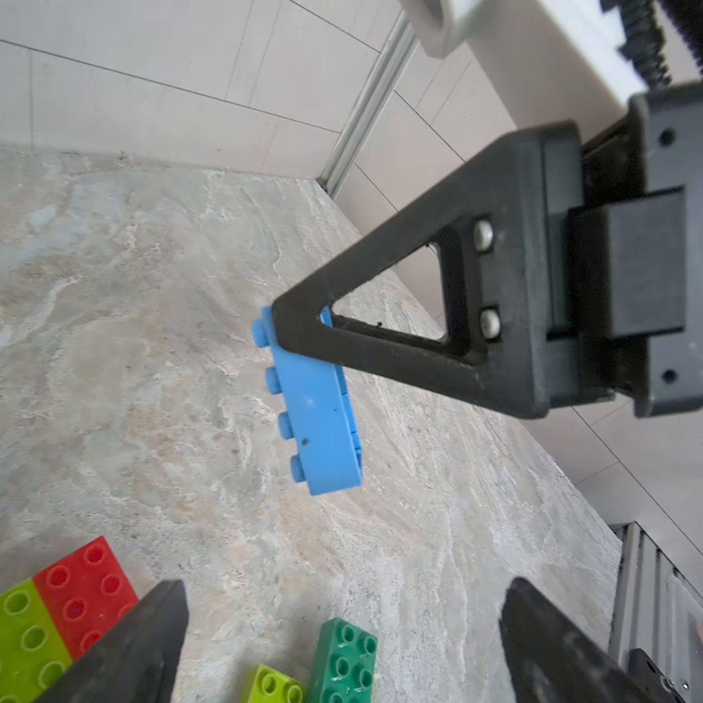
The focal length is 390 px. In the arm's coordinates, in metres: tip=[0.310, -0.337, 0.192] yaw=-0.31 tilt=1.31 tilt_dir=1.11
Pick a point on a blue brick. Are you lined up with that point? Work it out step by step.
Blue brick: at (314, 420)
Spot straight below the gripper: below the picture
Error right in the picture ≈ -0.005 m
Error up in the picture ≈ 0.056 m
Picture right, in the arm's axes = (cos(yaw), sin(yaw)) = (cos(-0.31), sin(-0.31)) = (0.952, -0.305)
Picture up, in the arm's axes = (-sin(yaw), cos(yaw)) = (0.305, 0.952)
Move = error right × picture right + error up × picture up = -0.005 × (0.952, -0.305) + 0.056 × (0.305, 0.952) = (0.012, 0.055) m
New position = tip + move = (0.310, -0.337) + (0.012, 0.055) = (0.322, -0.282) m
Length of the move = √(0.012² + 0.055²) = 0.056 m
Lined up (within 0.02 m)? 0.056 ≥ 0.02, so no
